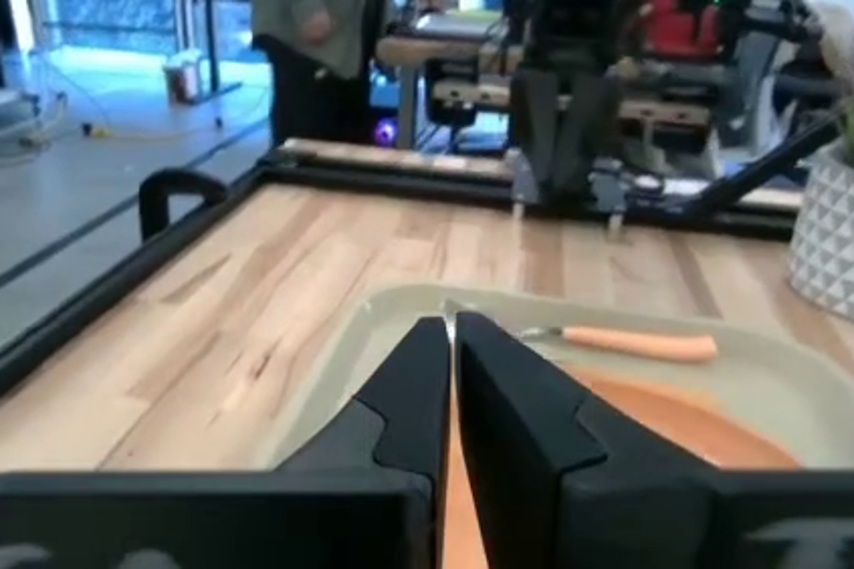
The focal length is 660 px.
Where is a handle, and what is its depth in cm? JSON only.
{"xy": [172, 182], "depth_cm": 70.8}
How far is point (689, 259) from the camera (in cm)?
66.2
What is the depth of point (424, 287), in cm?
54.6
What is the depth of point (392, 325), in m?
0.521
